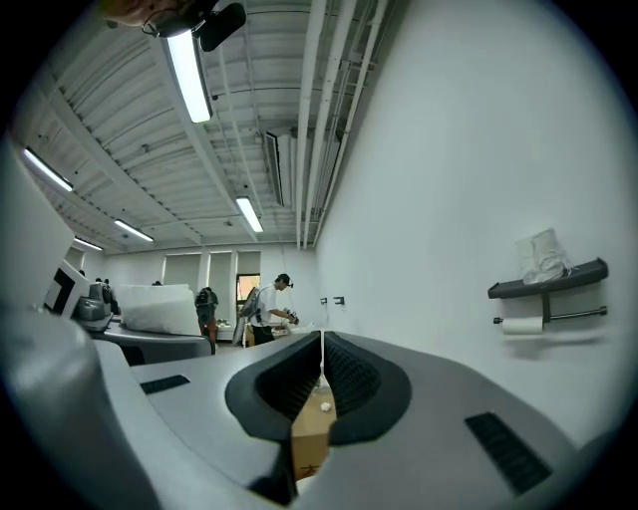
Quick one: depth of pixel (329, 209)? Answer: 2.59 m
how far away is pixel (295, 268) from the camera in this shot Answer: 4.21 m
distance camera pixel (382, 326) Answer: 1.05 m
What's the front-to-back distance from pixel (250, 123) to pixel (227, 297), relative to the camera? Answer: 2.44 m
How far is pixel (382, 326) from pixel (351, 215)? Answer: 1.15 m
